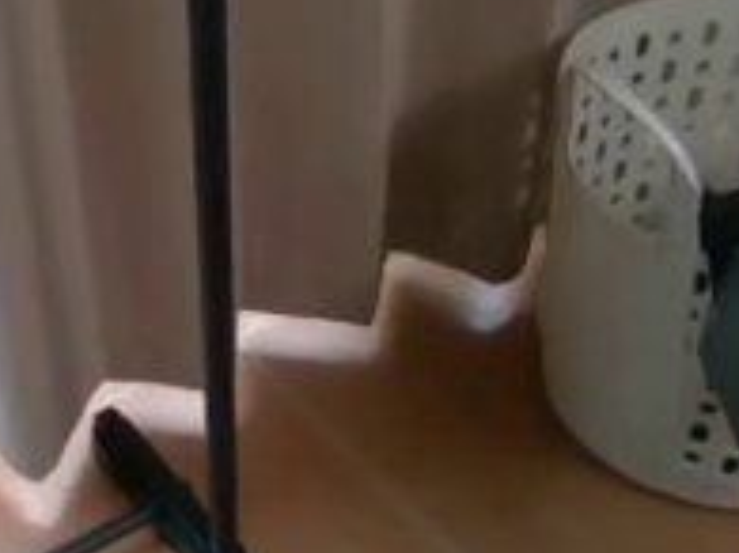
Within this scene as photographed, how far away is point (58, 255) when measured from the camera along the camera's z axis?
1.016 m

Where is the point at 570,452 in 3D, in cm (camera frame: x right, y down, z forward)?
(18.3, 16.7, 120.8)

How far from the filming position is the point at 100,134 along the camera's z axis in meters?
0.991

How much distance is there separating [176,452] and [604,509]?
39.7 centimetres

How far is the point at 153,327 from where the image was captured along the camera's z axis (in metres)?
1.138

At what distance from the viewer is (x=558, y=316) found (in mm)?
1157

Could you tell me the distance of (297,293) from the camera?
1.253m

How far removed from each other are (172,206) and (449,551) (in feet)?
1.276

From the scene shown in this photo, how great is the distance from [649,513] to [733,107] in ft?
1.352

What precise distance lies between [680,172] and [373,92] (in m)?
0.303

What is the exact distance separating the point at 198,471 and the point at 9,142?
39.0cm

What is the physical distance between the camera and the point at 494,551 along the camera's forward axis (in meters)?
1.112

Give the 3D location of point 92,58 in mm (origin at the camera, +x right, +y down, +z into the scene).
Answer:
(-216, -169, 948)

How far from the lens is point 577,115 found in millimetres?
1016

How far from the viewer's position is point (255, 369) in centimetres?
126.7

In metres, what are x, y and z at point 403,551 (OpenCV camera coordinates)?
(0.026, 0.243, 1.104)

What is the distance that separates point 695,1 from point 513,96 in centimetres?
18.4

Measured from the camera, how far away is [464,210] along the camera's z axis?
1308 mm
